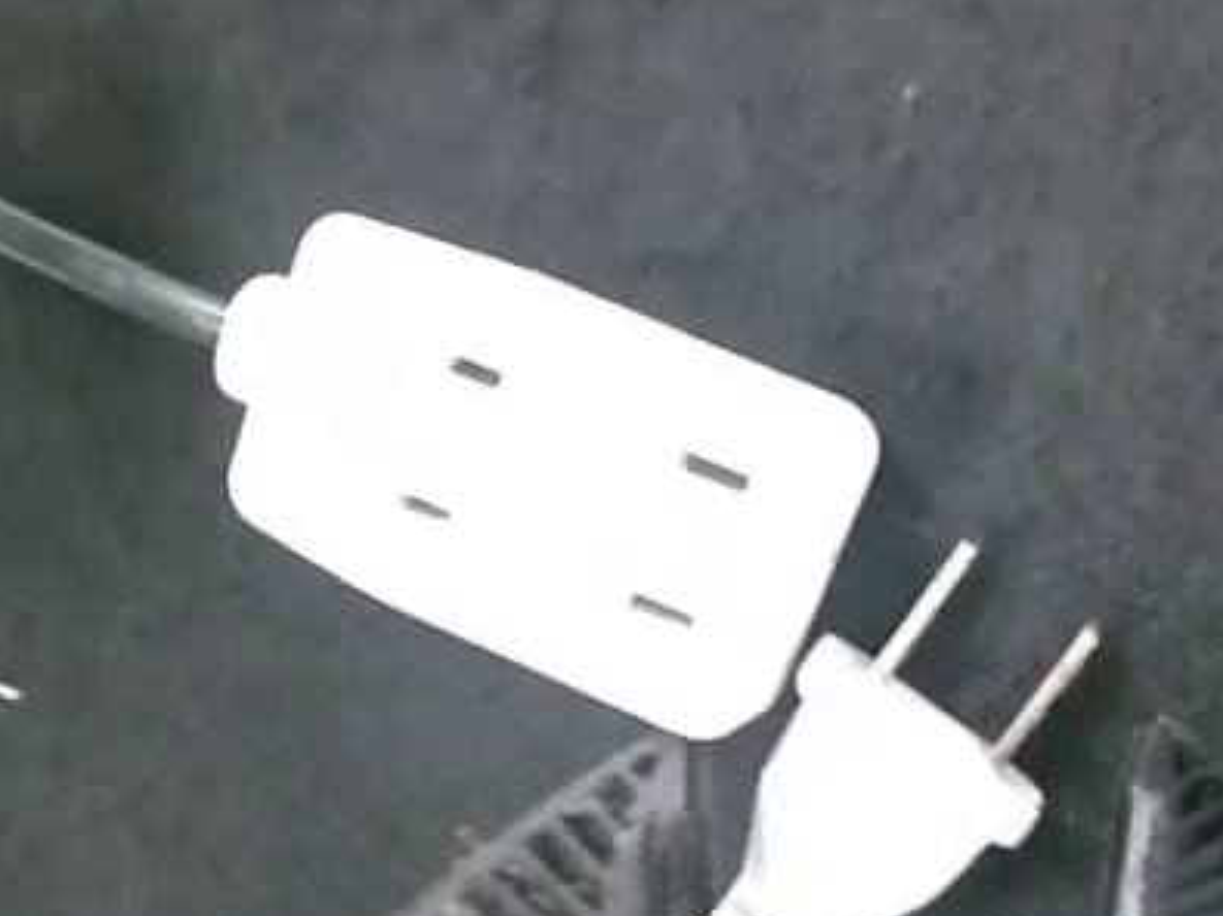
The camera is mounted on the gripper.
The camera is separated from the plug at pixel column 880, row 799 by 12.0 centimeters.
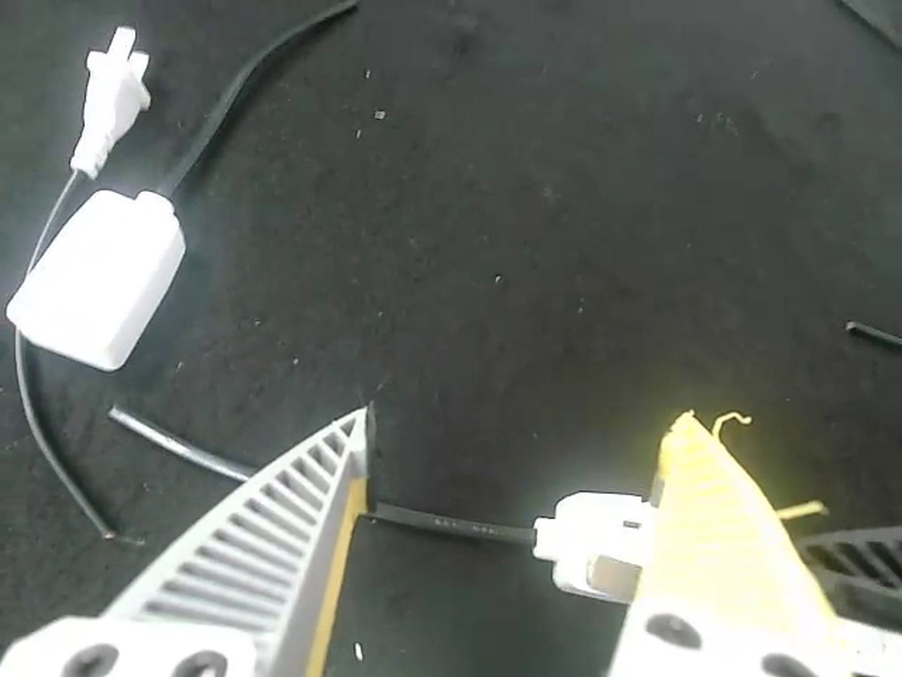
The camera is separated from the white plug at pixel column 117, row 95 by 21.1 centimeters.
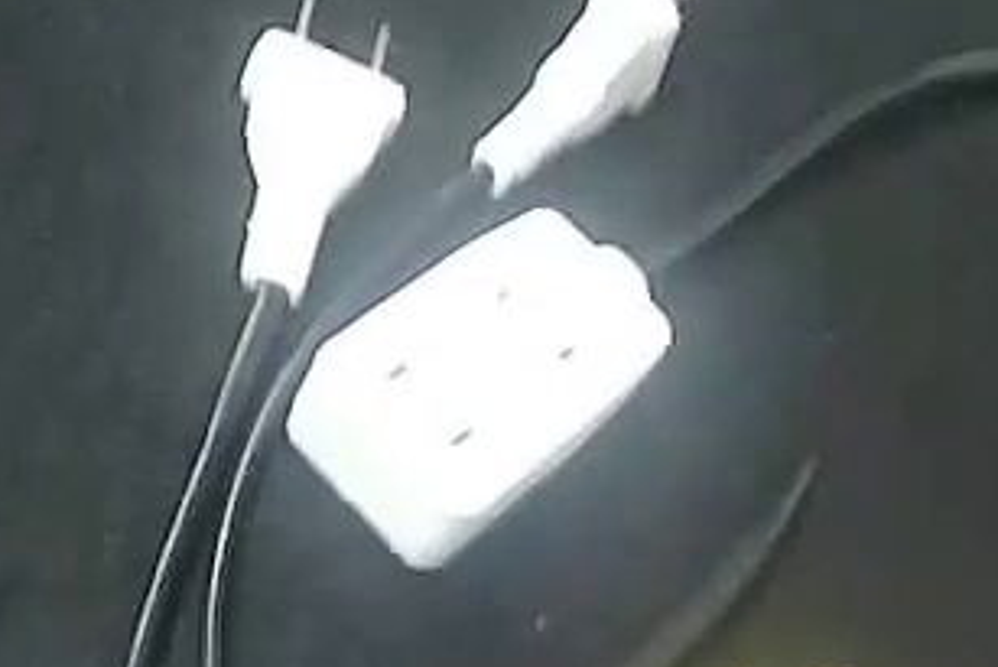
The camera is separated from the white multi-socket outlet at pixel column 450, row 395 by 18.7 centimeters.
